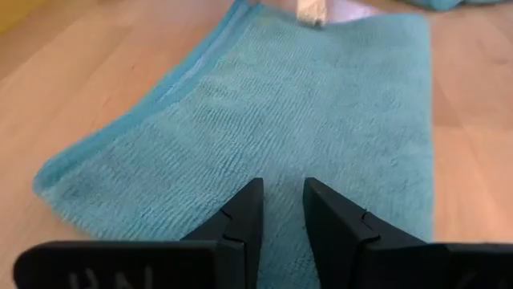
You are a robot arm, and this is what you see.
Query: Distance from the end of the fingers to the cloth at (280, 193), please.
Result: 5 millimeters
